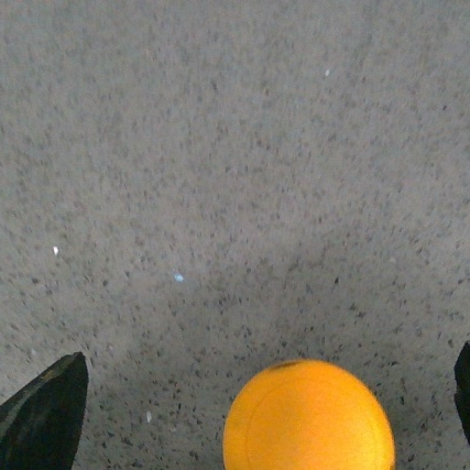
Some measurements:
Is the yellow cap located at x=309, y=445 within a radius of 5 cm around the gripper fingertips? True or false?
true
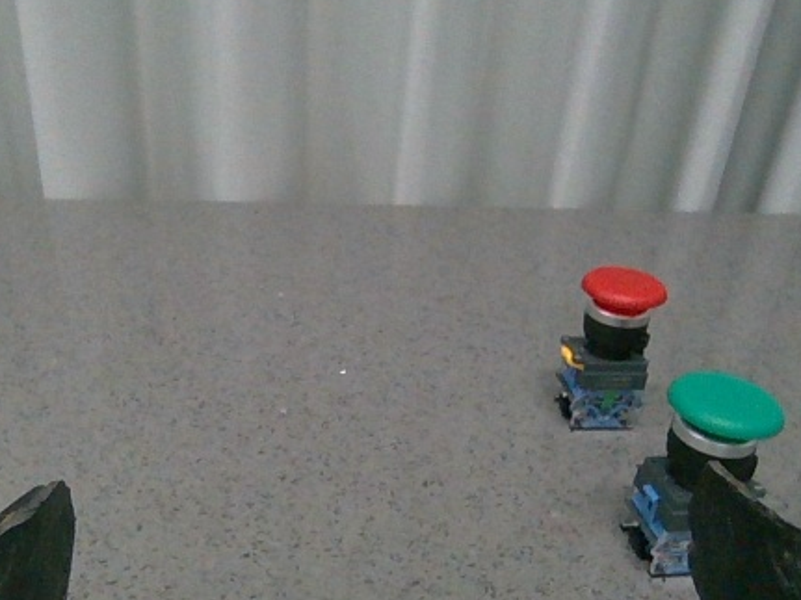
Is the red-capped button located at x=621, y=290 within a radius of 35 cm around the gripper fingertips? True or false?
true
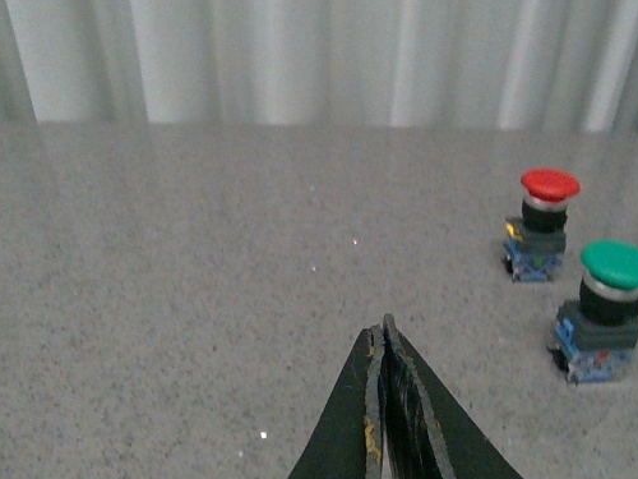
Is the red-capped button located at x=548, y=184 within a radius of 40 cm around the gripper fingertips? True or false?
true
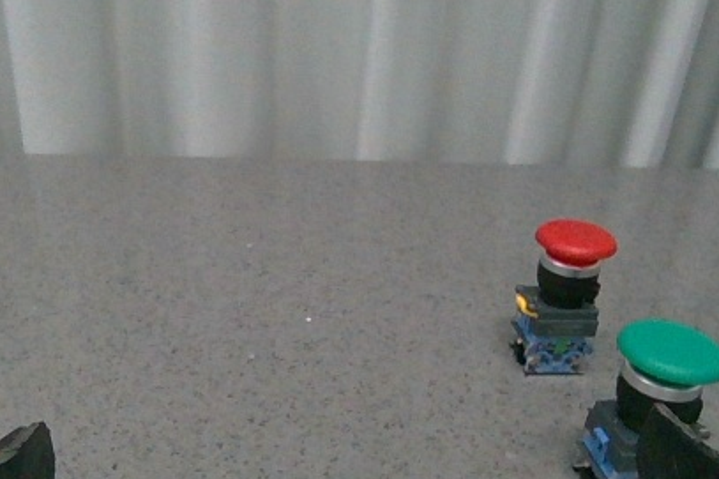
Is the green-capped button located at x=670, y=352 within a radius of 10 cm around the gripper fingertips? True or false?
false
